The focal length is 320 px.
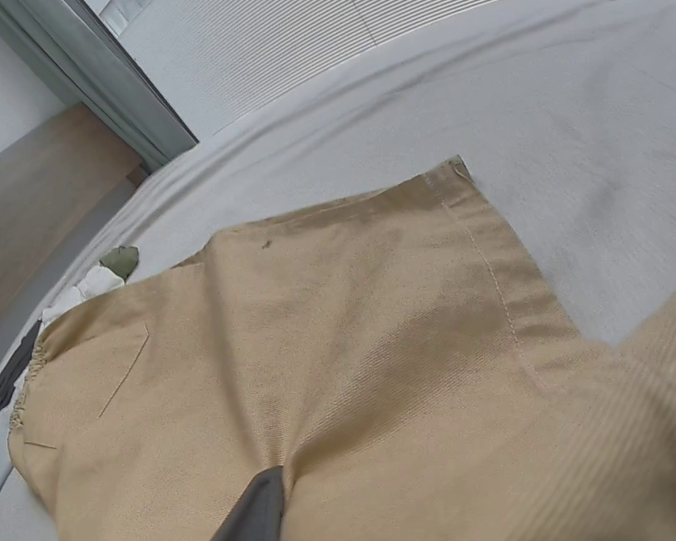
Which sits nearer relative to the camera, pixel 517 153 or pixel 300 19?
pixel 517 153

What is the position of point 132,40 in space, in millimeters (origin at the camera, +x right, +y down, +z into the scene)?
(-764, -938, 972)

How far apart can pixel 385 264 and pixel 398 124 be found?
204 mm

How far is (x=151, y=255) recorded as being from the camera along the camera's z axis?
1.416 ft

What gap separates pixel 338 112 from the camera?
0.44 metres

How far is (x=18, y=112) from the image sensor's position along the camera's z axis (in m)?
0.82

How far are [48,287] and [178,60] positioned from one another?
0.96 metres

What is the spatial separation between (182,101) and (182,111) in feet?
0.15

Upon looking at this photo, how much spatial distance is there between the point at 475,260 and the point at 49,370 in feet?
1.26

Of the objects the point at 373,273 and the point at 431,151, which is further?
the point at 431,151

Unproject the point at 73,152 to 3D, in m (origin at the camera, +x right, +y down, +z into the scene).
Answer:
(-0.985, -0.483, 0.952)

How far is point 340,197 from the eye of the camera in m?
0.26

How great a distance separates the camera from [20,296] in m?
0.69

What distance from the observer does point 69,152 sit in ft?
3.07

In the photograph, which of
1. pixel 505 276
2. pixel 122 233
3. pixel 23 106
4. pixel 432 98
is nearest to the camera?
pixel 505 276

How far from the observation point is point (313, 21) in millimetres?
932

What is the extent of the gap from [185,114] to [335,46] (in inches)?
26.20

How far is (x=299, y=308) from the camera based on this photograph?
0.18 meters

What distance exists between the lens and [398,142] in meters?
0.28

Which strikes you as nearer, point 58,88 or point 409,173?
point 409,173

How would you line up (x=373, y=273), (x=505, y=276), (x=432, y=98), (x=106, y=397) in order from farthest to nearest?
(x=432, y=98)
(x=106, y=397)
(x=373, y=273)
(x=505, y=276)

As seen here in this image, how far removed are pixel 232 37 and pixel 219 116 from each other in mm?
315

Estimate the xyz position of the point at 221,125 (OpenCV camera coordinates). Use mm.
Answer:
(-457, -601, 1209)
